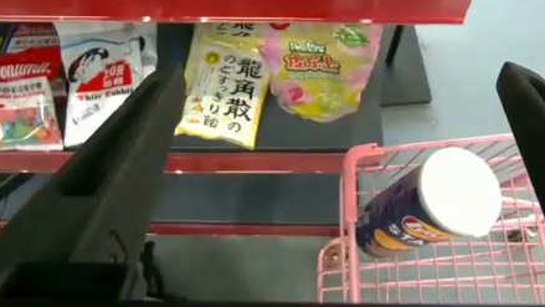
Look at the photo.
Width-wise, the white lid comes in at 6.4 centimeters.
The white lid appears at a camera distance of 31.7 centimeters.
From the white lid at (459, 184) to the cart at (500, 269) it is 86.3 centimeters.
